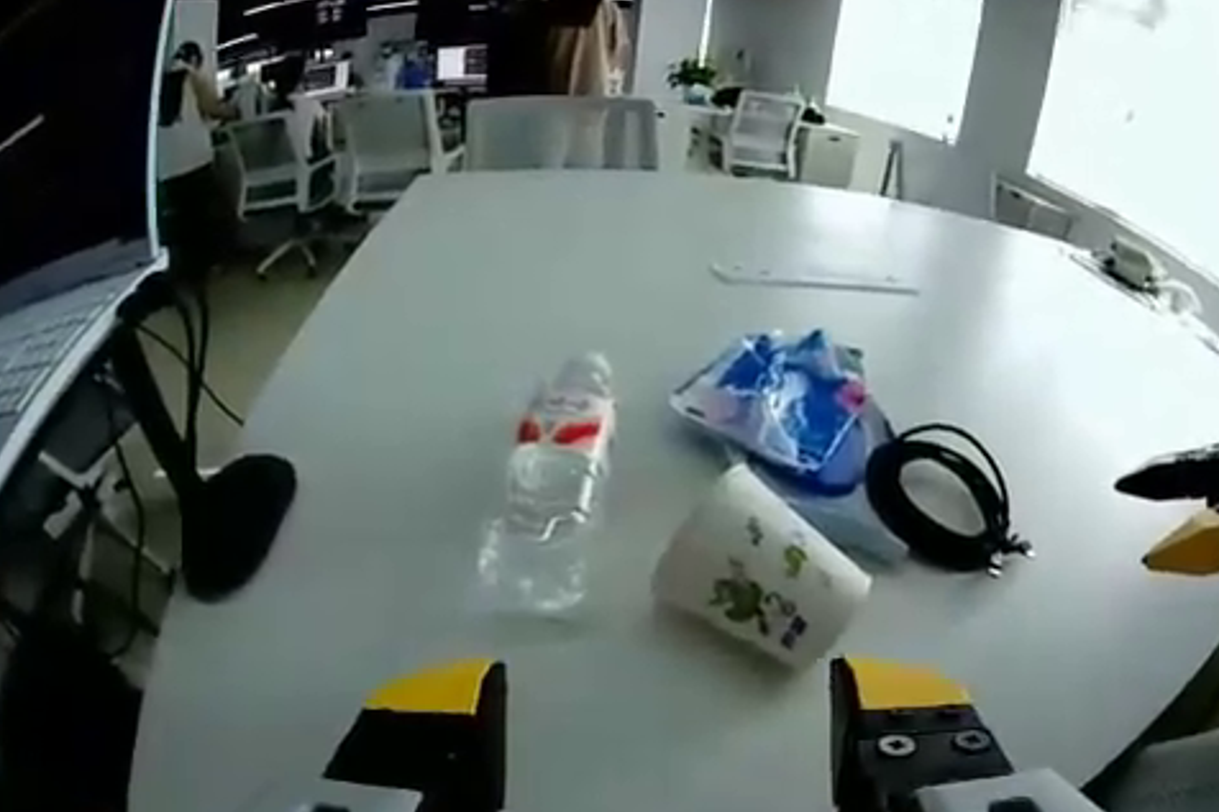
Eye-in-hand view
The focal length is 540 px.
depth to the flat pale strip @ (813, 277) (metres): 0.630
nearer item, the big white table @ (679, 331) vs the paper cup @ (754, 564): paper cup
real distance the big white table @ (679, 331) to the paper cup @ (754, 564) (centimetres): 29.9
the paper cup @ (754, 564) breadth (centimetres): 5.8
